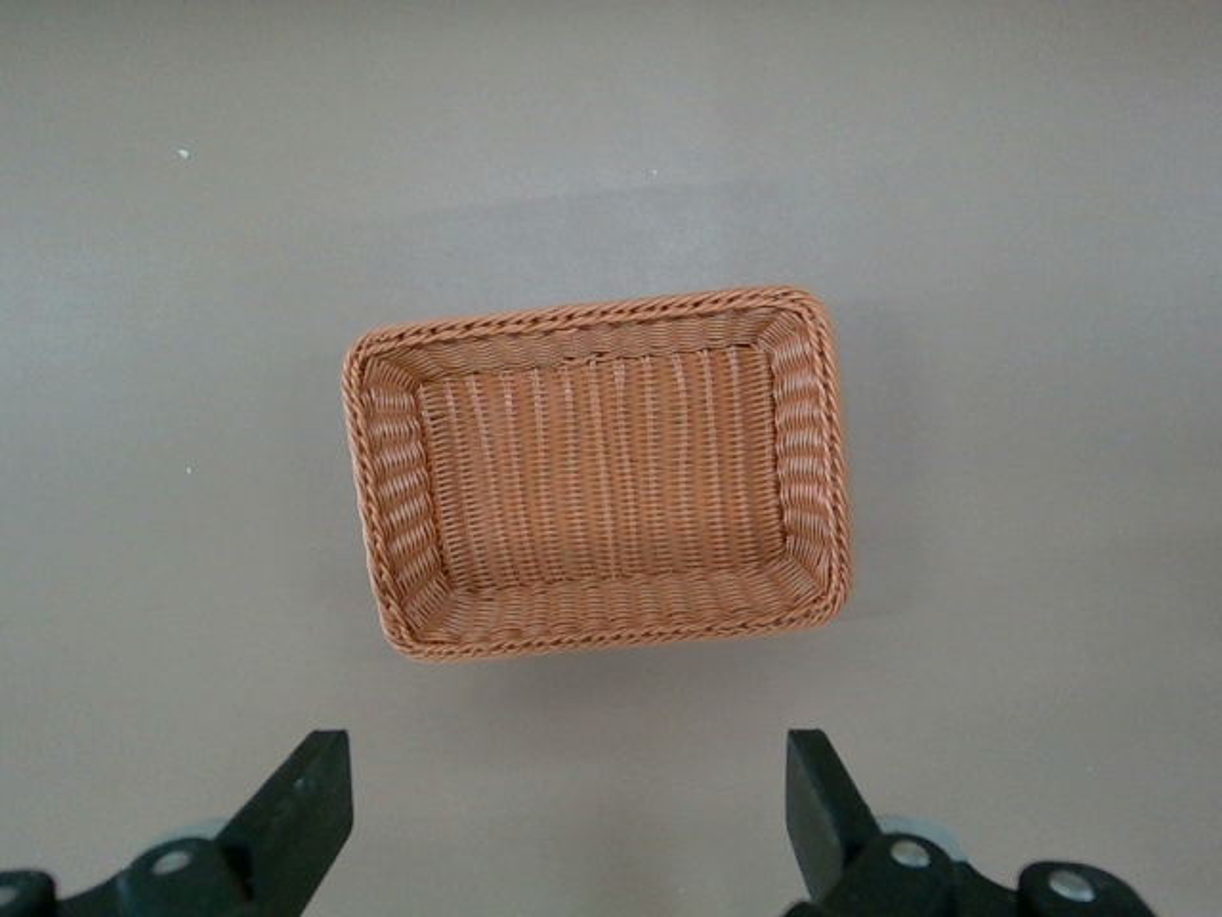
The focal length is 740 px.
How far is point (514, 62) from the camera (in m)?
0.544
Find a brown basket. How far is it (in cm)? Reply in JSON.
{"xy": [608, 472], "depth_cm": 57.9}
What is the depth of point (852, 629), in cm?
59.6
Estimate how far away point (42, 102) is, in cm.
55.3
